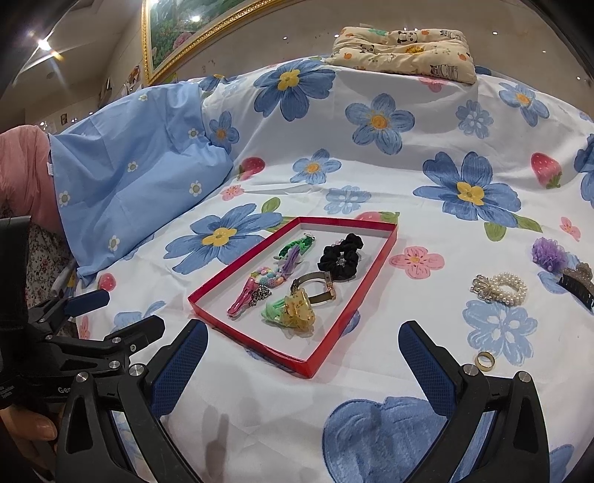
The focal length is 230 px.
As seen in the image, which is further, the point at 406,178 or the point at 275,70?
the point at 275,70

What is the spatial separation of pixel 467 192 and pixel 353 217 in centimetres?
29.8

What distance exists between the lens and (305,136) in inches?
23.62

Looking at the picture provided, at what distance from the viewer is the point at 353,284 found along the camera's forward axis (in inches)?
11.69

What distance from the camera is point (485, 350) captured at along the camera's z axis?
161 millimetres

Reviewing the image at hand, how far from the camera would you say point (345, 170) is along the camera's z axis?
22.41 inches

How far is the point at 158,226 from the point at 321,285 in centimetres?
54.1

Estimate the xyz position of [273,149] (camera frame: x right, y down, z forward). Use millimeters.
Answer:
(-89, -335, 666)

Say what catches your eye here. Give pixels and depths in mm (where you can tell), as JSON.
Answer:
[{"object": "pearl bracelet", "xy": [501, 288]}, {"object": "red tray", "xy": [331, 337], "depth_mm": 206}, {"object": "black scrunchie", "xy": [342, 256]}, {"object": "cream panda-print cushion", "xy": [404, 51]}, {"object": "gold ring", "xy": [485, 360]}]

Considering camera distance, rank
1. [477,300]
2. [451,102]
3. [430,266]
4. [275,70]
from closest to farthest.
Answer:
[477,300] → [430,266] → [451,102] → [275,70]

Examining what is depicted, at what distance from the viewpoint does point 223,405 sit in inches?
5.94

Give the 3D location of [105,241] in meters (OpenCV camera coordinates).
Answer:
(-0.558, -0.039, 0.470)

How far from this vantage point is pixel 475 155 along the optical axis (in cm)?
41.7

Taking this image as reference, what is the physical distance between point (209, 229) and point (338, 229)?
31.7 centimetres

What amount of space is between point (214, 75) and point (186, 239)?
857 mm

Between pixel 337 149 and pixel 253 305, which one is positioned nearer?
pixel 253 305

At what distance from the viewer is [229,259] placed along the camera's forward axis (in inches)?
15.76

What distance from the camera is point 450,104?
399mm
